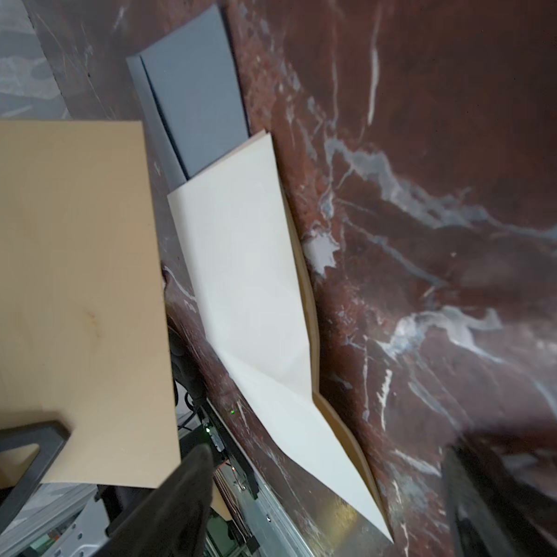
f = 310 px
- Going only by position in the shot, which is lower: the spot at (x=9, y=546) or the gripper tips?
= the spot at (x=9, y=546)
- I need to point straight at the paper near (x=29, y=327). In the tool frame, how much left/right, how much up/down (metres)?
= 0.179 to the left and 0.020 down
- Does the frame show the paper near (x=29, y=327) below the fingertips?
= no
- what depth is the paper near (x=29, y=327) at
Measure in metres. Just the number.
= 0.188
